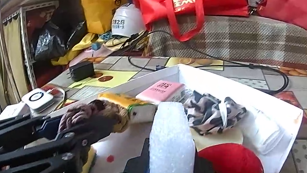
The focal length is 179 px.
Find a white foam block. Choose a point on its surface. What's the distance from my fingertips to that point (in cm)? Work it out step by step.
Where the fingertips would meet: at (170, 146), depth: about 12.9 cm
White foam block: at (170, 148), depth: about 8.6 cm
Ahead = object depth - fingertip depth = 8.6 - 12.9 = -4.3 cm
Right of the fingertips: about -0.1 cm
Down from the fingertips: about -1.1 cm
Straight-line distance = sqrt(ahead^2 + right^2 + down^2) = sqrt((-4.3)^2 + (-0.1)^2 + (-1.1)^2) = 4.4 cm
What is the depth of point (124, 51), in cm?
69.8
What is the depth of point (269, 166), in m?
0.167
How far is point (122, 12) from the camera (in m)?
0.711
